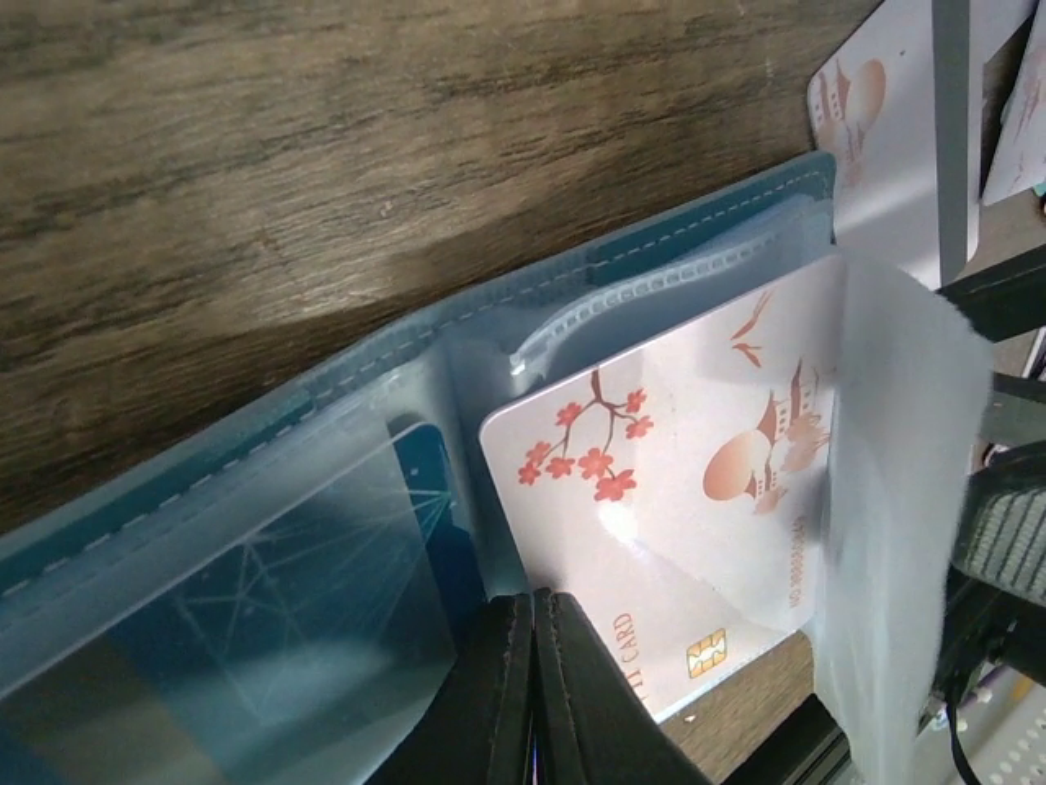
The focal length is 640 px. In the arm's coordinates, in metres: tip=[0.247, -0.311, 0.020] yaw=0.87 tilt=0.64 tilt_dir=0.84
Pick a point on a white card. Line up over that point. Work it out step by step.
White card: at (1019, 164)
Going straight down, the gripper lands at: (485, 582)
Gap right in the image: about 0.164 m
Gap up in the image: about 0.054 m
Image right, in the arm's axes = (cos(yaw), sin(yaw)) = (cos(0.87), sin(0.87)) = (0.645, 0.764)
Image up, in the arm's axes = (-sin(yaw), cos(yaw)) = (-0.764, 0.645)
Move = gap right * image right + gap up * image up = 0.164 * (0.645, 0.764) + 0.054 * (-0.764, 0.645) = (0.065, 0.160) m
Goal = tip + move = (0.247, -0.311) + (0.065, 0.160) = (0.312, -0.151) m
Distance to move = sqrt(0.065^2 + 0.160^2) = 0.173 m
Lined up already (within 0.02 m)? 0.173 >= 0.02, so no
